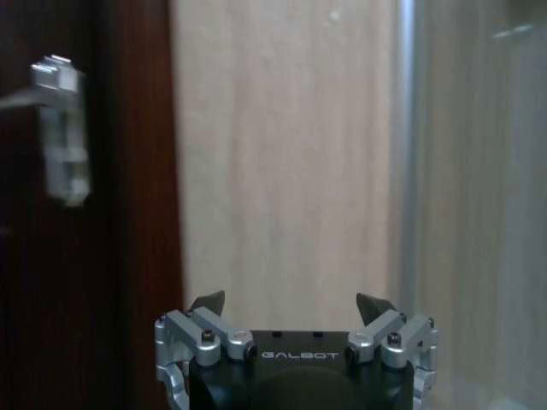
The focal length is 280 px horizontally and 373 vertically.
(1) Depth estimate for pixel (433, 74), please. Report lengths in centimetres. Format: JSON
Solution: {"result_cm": 58.5}
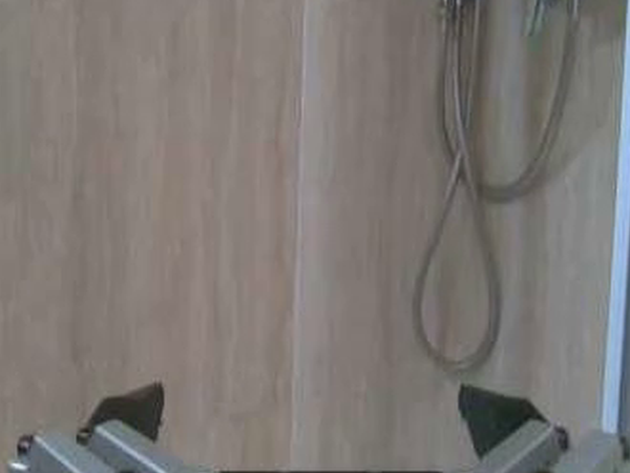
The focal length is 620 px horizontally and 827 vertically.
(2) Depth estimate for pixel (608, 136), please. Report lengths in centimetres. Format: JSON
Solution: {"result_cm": 76.8}
